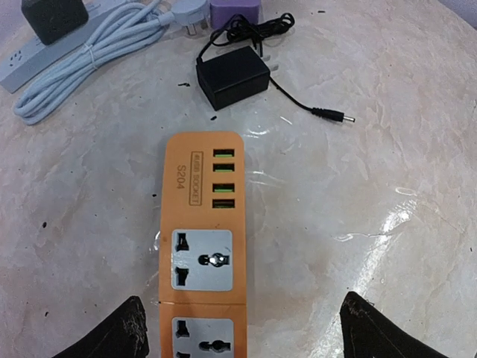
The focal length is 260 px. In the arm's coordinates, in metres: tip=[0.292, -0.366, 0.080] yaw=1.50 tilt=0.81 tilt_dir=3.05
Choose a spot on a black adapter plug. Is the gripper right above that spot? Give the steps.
Black adapter plug: pixel (234, 76)
Spot straight below the gripper: (240, 299)
Gap right in the image ≈ -0.001 m
Gap up in the image ≈ 0.151 m
Image right, in the arm's axes = (cos(yaw), sin(yaw)) = (cos(1.50), sin(1.50)) = (0.071, 0.997)
Image up, in the arm's axes = (-sin(yaw), cos(yaw)) = (-0.997, 0.071)
Move = gap right · image right + gap up · image up = -0.001 · (0.071, 0.997) + 0.151 · (-0.997, 0.071) = (-0.151, 0.010) m
Goal = tip + move = (0.292, -0.366) + (-0.151, 0.010) = (0.141, -0.356) m
Distance to move = √((-0.151)² + 0.010²) = 0.151 m
Lined up (within 0.02 m)? 0.151 ≥ 0.02, so no
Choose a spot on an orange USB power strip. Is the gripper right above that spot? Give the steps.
Orange USB power strip: pixel (203, 251)
Spot straight below the gripper: (240, 299)
Gap right in the image ≈ -0.020 m
Gap up in the image ≈ 0.027 m
Image right, in the arm's axes = (cos(yaw), sin(yaw)) = (cos(1.50), sin(1.50)) = (0.071, 0.997)
Image up, in the arm's axes = (-sin(yaw), cos(yaw)) = (-0.997, 0.071)
Move = gap right · image right + gap up · image up = -0.020 · (0.071, 0.997) + 0.027 · (-0.997, 0.071) = (-0.028, -0.018) m
Goal = tip + move = (0.292, -0.366) + (-0.028, -0.018) = (0.264, -0.384) m
Distance to move = √((-0.028)² + (-0.018)²) = 0.033 m
Lined up (within 0.02 m)? 0.033 ≥ 0.02, so no
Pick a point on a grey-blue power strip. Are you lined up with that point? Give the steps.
Grey-blue power strip: pixel (35, 56)
Spot straight below the gripper: (240, 299)
Gap right in the image ≈ -0.214 m
Gap up in the image ≈ 0.211 m
Image right, in the arm's axes = (cos(yaw), sin(yaw)) = (cos(1.50), sin(1.50)) = (0.071, 0.997)
Image up, in the arm's axes = (-sin(yaw), cos(yaw)) = (-0.997, 0.071)
Move = gap right · image right + gap up · image up = -0.214 · (0.071, 0.997) + 0.211 · (-0.997, 0.071) = (-0.226, -0.198) m
Goal = tip + move = (0.292, -0.366) + (-0.226, -0.198) = (0.066, -0.564) m
Distance to move = √((-0.226)² + (-0.198)²) = 0.300 m
Lined up (within 0.02 m)? 0.300 ≥ 0.02, so no
